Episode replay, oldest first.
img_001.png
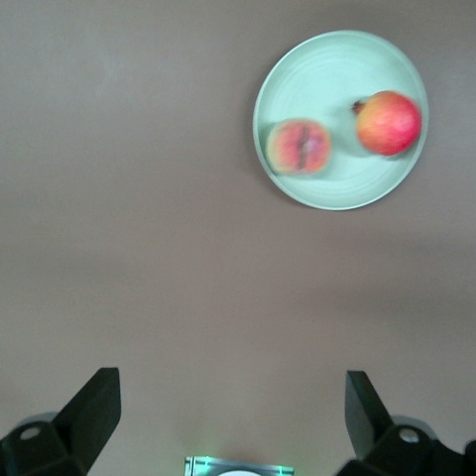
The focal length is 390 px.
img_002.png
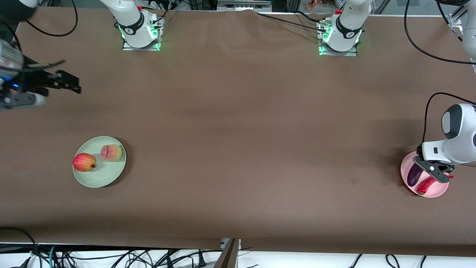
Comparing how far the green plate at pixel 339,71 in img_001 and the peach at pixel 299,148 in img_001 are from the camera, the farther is the green plate.
